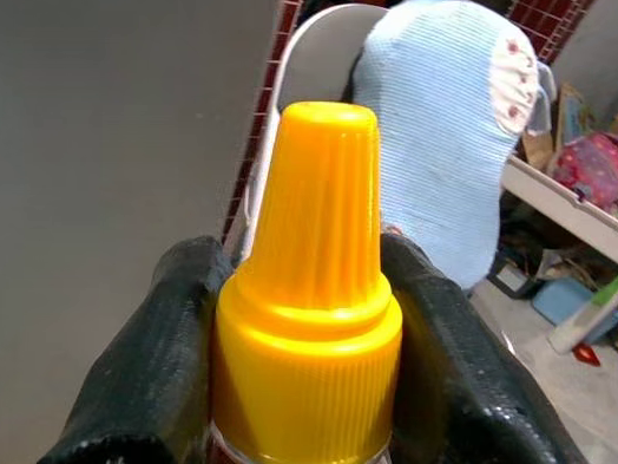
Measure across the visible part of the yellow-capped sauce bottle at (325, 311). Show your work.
True size ≈ 2.7 cm
Edges: (217, 311), (400, 311)
Size in pixels = 400 - 217 = 183 px
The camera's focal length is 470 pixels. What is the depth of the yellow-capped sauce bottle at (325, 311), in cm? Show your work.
Depth = focal length · true size / size in pixels = 470 · 2.7 / 183 = 6.9 cm
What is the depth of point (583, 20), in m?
1.244
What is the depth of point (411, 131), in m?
0.675
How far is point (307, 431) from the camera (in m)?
0.067
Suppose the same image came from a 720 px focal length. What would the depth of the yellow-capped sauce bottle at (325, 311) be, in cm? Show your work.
Depth = focal length · true size / size in pixels = 720 · 2.7 / 183 = 10.6 cm
